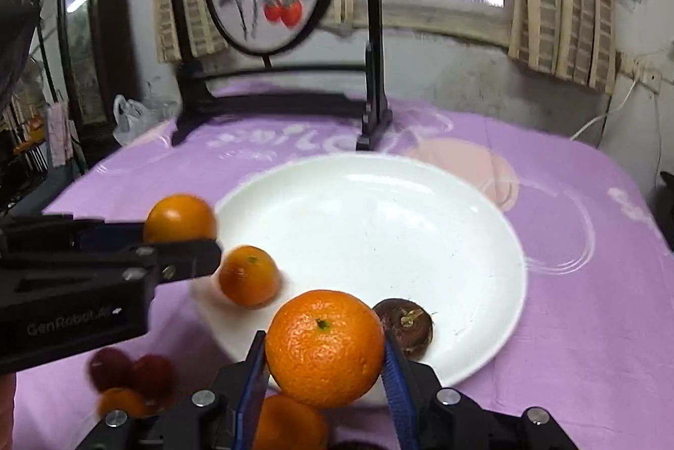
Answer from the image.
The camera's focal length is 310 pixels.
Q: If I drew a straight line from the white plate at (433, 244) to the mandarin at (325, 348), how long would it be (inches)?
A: Somewhere around 7.3 in.
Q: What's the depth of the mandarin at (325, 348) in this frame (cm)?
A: The camera is 9.7 cm from the mandarin at (325, 348).
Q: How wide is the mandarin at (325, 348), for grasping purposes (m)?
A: Around 0.041 m, I'd say.
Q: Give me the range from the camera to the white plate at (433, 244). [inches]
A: I'd say 10.0 in.
